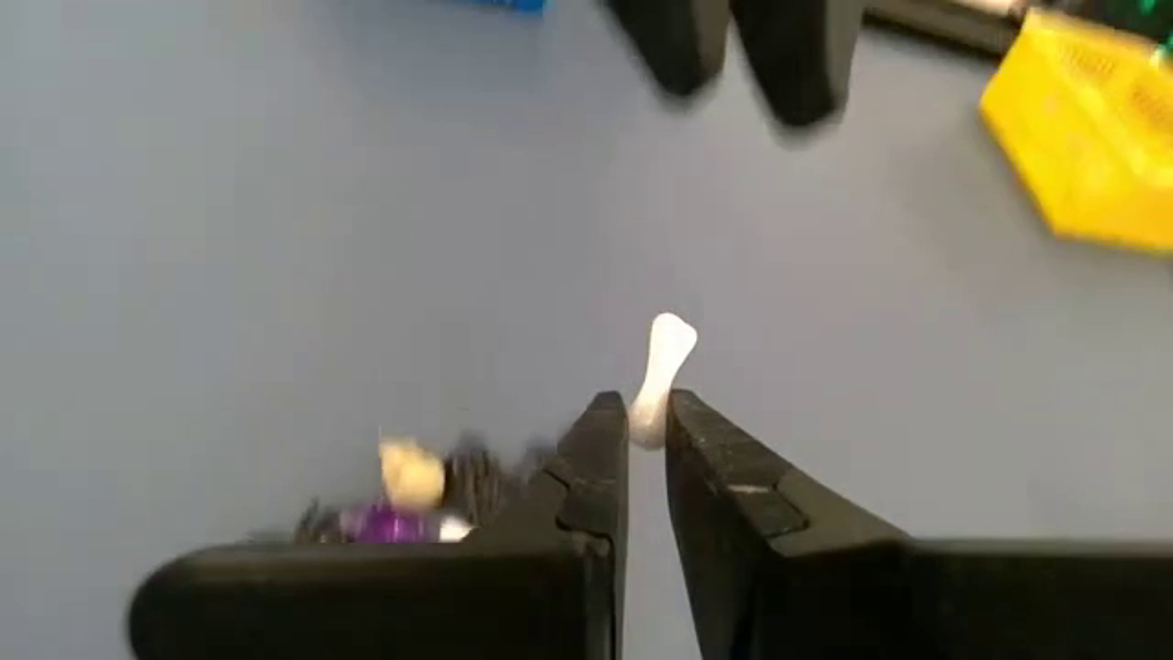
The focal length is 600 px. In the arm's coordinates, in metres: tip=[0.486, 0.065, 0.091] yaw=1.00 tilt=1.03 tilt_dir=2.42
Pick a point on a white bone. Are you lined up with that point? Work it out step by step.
White bone: pixel (673, 336)
Spot straight below the gripper: (551, 566)
Error right in the picture ≈ 0.004 m
Error up in the picture ≈ 0.016 m
Picture right, in the arm's axes = (cos(yaw), sin(yaw)) = (cos(1.00), sin(1.00)) = (0.540, 0.841)
Picture up, in the arm's axes = (-sin(yaw), cos(yaw)) = (-0.841, 0.540)
Move = error right × picture right + error up × picture up = 0.004 × (0.540, 0.841) + 0.016 × (-0.841, 0.540) = (-0.011, 0.012) m
New position = tip + move = (0.486, 0.065) + (-0.011, 0.012) = (0.475, 0.077) m
Length of the move = √((-0.011)² + 0.012²) = 0.016 m
Lined up (within 0.02 m)? 0.016 < 0.02, so yes
